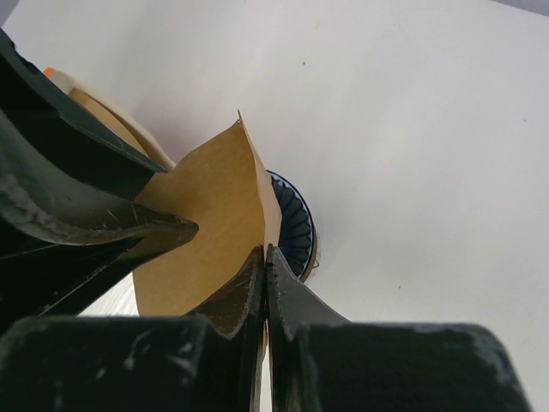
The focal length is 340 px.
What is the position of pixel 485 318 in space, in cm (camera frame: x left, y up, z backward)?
(-21.2, -10.9, -33.2)

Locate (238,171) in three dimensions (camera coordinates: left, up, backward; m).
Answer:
(0.016, 0.016, -0.148)

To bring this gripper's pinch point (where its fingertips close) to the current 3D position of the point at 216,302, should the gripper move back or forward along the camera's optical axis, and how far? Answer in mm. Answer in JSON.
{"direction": "back", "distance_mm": 63}

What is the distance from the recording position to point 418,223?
0.359m

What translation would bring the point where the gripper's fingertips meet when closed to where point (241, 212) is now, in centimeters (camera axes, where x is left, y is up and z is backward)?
(1.1, 1.9, -0.1)

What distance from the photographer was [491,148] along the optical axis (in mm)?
366

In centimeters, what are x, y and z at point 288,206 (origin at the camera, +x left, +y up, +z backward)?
(-0.9, 0.2, -22.3)

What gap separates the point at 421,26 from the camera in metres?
0.404

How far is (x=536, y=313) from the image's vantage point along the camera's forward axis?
328 mm

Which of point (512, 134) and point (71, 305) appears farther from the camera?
point (512, 134)

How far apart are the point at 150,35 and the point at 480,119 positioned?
0.426 metres

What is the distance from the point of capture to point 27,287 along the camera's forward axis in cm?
9.4

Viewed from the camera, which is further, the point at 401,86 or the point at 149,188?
the point at 401,86

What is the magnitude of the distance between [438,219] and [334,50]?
0.776 ft

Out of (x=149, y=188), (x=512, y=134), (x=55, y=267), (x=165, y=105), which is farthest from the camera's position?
(x=165, y=105)

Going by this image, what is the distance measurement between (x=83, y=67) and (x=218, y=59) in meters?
0.188

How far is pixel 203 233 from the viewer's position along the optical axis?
153 mm

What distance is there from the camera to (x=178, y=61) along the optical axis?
43.4 centimetres

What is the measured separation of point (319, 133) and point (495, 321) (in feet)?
0.879

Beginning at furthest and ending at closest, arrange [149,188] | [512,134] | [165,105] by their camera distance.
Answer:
[165,105], [512,134], [149,188]

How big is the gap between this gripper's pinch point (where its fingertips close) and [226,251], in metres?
0.018

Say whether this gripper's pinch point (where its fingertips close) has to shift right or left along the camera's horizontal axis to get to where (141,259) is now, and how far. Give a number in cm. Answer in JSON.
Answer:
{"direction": "left", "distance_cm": 4.8}

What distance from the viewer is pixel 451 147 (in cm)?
37.1

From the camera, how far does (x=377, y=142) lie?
38.2cm

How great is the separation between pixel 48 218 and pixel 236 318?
0.148 ft

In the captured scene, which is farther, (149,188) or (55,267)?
(149,188)

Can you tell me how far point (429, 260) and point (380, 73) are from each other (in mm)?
224
